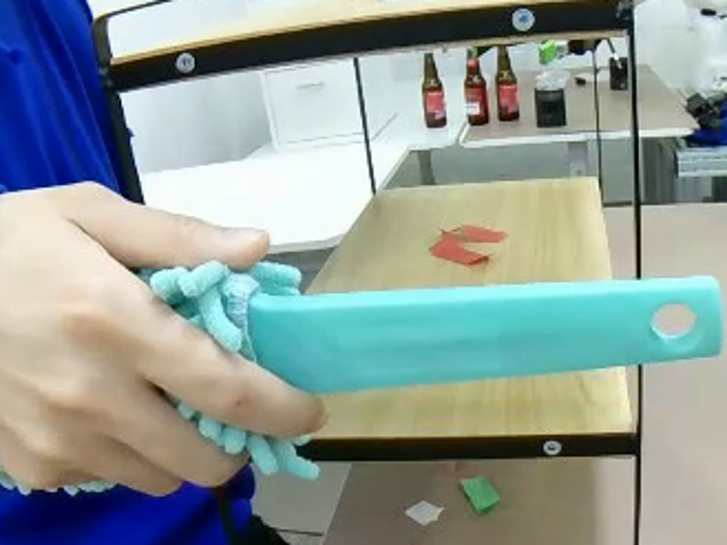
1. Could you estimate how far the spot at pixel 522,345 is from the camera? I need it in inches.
9 inches
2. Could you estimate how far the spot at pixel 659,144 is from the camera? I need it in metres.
2.15 metres
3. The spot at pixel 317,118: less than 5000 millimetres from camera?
Yes
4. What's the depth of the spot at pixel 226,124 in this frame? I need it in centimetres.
248 centimetres
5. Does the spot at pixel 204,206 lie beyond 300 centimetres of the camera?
No
